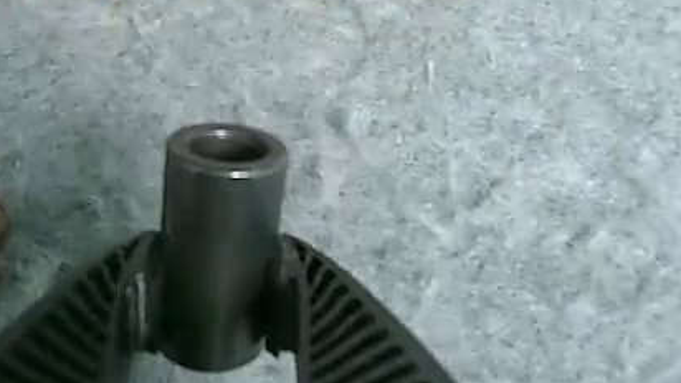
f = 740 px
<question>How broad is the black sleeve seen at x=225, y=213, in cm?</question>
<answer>1.8 centimetres wide.</answer>
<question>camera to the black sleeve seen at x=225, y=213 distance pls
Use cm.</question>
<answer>11.5 centimetres from the camera.</answer>
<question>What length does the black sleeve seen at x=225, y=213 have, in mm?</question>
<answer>It's 42 millimetres long.</answer>
